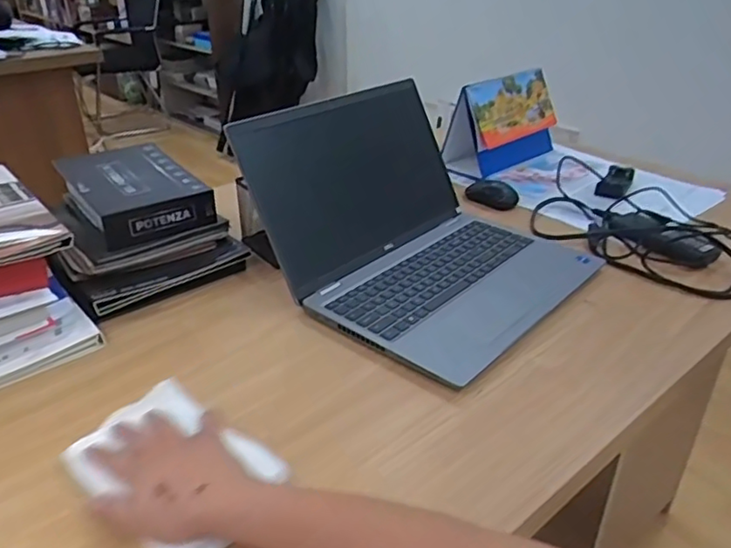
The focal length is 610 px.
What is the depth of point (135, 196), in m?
0.813
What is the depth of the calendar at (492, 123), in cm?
117.6
